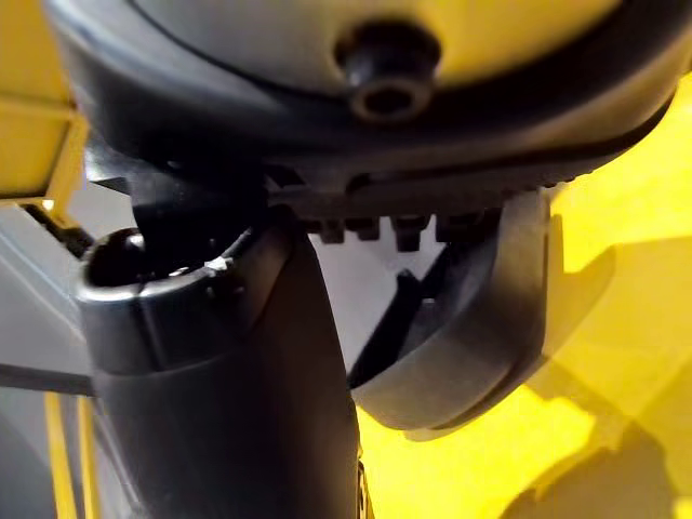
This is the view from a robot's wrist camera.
Query: Q: distance between the point at 364,68 and the point at 196,414 in inches?
Result: Looks like 2.3in.
Query: Say the depth of the point at 181,164. In inches, please.
Result: Around 2.4in.
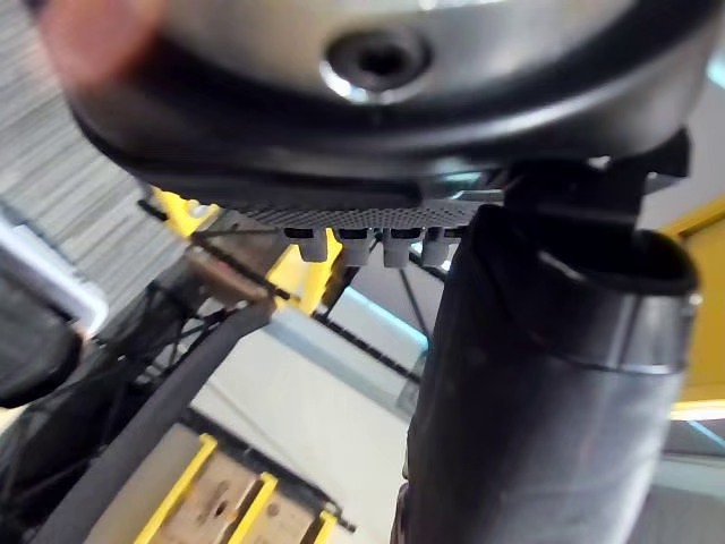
Query: Q: distance between the point at 138,193 and the point at 587,430 in inches?
Result: Looks like 58.3in.
Query: Say the depth of the point at 116,235. In inches, please.
Result: Around 47.2in.
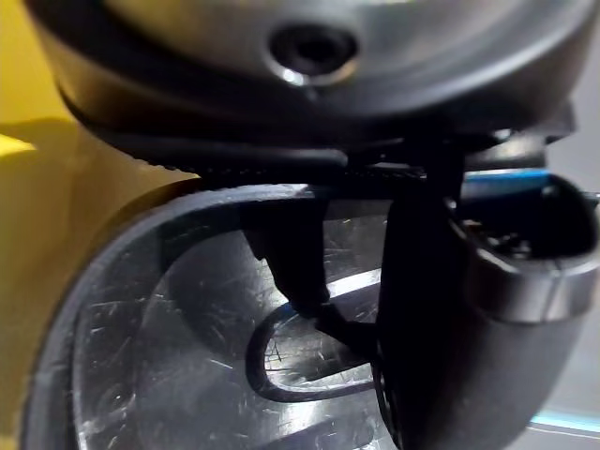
Query: Q: distance between the point at 577,325 and the point at 21,227 in inches?
Result: Looks like 6.0in.
Query: Say the depth of the point at 337,140. In inches, please.
Result: Around 2.0in.
